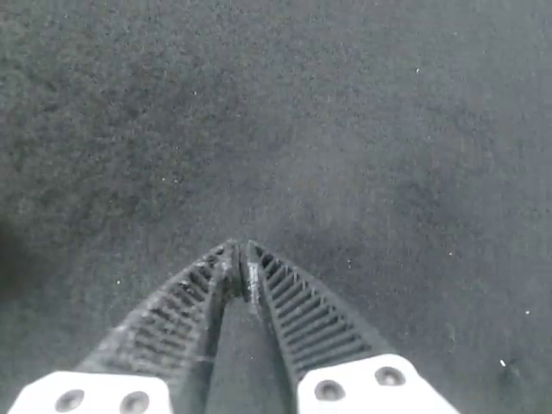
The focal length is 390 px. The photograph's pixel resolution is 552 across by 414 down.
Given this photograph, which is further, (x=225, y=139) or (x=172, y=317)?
(x=225, y=139)

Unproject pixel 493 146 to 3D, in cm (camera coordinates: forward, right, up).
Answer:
(19.9, 11.2, 2.8)

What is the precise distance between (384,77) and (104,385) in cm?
17.6

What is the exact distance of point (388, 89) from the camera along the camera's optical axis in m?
0.193

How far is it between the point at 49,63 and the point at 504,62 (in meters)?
0.224

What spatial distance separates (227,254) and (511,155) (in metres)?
0.161

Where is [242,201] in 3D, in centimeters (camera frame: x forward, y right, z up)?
(16.5, -1.2, 0.0)

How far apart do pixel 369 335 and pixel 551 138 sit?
7.16 inches

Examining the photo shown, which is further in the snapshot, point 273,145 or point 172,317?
point 273,145

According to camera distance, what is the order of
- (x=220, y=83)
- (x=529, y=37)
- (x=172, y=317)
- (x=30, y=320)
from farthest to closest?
(x=529, y=37), (x=220, y=83), (x=30, y=320), (x=172, y=317)

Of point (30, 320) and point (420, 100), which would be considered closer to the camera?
point (30, 320)

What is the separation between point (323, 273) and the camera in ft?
0.544

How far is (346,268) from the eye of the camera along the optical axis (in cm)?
16.8

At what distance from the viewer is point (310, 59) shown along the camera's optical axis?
188 millimetres

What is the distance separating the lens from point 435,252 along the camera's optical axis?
0.180 meters

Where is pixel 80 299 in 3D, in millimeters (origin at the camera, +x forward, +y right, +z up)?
(146, -71, -36)

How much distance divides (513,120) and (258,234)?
0.149 m

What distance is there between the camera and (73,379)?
7.7 cm

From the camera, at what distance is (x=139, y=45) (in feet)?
0.566

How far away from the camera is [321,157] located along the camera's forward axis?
177 millimetres

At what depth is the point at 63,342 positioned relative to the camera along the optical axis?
142 millimetres

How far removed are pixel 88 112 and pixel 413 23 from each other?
0.165m

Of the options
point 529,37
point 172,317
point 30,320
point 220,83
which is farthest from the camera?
point 529,37
